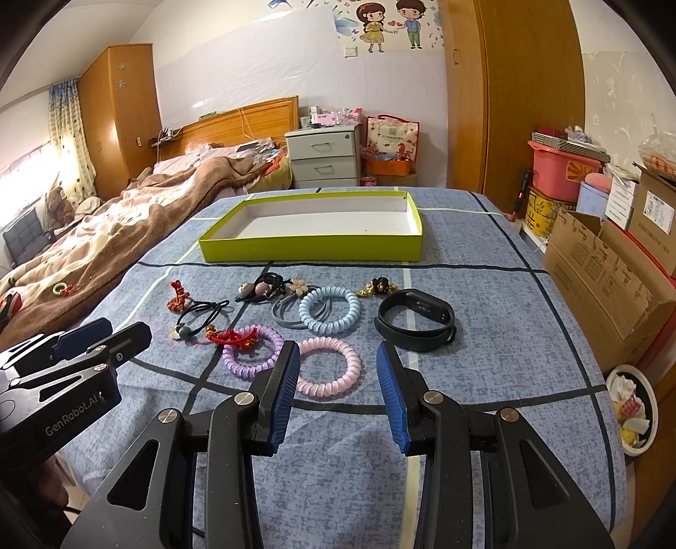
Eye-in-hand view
A string stretched from the spot at (421, 332) to the spot at (189, 373) would measure 18cm.
In this photo, of the spot at (421, 332) and the spot at (166, 113), the more distant one is the spot at (166, 113).
In camera coordinates, the spot at (441, 357) has a depth of 18cm.
The spot at (164, 353) has a depth from the camera of 19cm.
Measured in 3D, the distance from the spot at (297, 61) to the spot at (441, 357) is 206cm.
In camera coordinates, the spot at (297, 61) has a depth of 135cm.
The spot at (207, 358) lies at a distance from the spot at (164, 353) of about 5cm.
Seen from the camera, the spot at (189, 373) lies at a depth of 18cm.
